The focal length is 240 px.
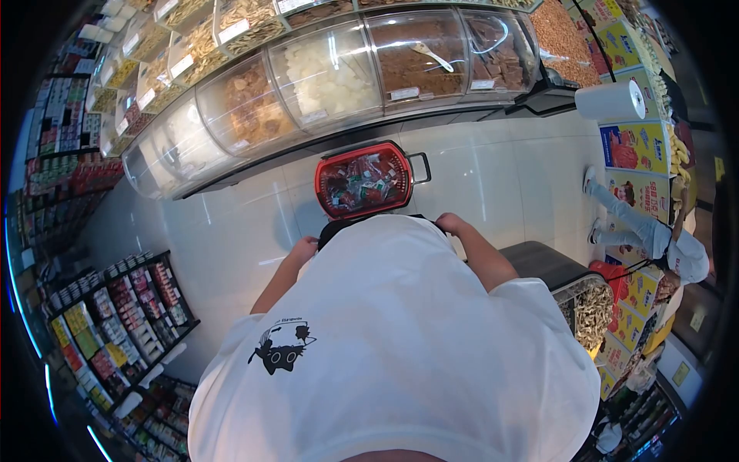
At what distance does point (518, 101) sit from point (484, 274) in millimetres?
852

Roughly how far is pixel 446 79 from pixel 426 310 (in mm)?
808

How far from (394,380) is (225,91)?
42.48 inches

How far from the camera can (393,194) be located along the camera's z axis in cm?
116.8

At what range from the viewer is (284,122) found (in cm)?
80.8

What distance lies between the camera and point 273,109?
77.7 centimetres

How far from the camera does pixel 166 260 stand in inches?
64.63

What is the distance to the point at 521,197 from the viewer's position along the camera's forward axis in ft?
4.591

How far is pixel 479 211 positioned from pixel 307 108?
1229mm

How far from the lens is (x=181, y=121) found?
684 mm

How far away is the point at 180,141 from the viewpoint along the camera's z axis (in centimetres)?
72.9

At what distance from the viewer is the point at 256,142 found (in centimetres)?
76.6

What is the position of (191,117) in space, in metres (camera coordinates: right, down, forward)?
(-0.727, -0.484, 0.679)

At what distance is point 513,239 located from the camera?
4.896ft

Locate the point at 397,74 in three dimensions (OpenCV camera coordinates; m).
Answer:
(0.097, -0.541, 0.663)

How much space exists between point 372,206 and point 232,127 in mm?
745

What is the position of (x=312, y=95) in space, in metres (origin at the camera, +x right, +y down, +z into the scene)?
(-0.203, -0.510, 0.738)

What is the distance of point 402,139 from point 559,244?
149.2 cm
